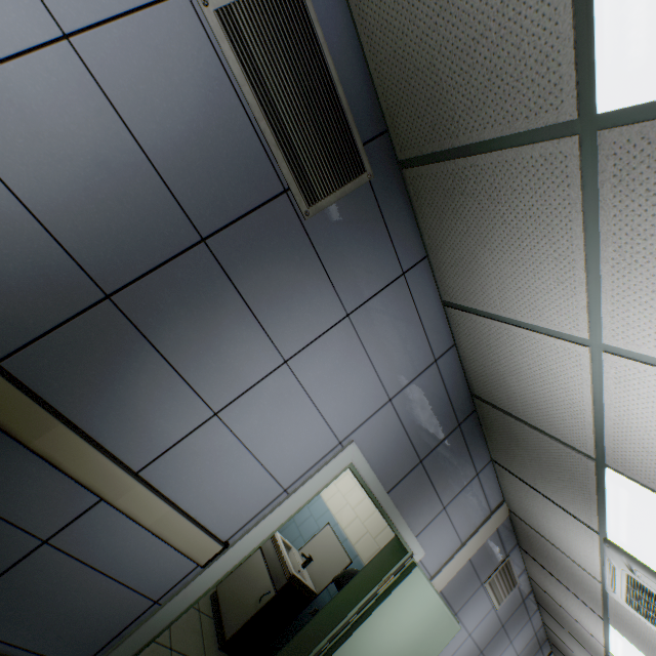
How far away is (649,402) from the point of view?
1535 mm

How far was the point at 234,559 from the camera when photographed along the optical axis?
7.10 ft

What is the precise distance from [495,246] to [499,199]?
10.4 inches

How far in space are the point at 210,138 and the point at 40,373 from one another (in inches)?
50.0

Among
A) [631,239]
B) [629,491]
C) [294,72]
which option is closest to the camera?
[631,239]

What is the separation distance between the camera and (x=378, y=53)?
1.58 metres

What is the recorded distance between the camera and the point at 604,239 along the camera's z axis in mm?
1271

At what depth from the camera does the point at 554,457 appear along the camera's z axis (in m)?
2.45

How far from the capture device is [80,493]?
163 cm

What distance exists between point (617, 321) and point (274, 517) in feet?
7.33

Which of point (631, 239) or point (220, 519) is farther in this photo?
point (220, 519)

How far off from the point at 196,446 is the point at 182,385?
0.39 meters

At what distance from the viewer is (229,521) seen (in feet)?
6.88

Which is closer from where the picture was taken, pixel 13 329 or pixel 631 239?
pixel 631 239

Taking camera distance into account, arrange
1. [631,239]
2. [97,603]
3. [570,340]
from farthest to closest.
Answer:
[97,603]
[570,340]
[631,239]

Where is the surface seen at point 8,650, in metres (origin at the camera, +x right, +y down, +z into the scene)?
(-1.64, 1.65, 1.68)

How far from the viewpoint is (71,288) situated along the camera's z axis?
1.39m

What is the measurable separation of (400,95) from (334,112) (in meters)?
0.33

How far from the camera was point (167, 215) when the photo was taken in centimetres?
148

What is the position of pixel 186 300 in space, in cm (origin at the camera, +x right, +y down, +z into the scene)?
(-70, -13, 161)

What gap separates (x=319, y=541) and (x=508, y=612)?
10.8ft

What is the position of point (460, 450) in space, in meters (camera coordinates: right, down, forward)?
(1.26, 1.16, 3.12)

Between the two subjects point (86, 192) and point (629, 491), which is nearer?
point (86, 192)
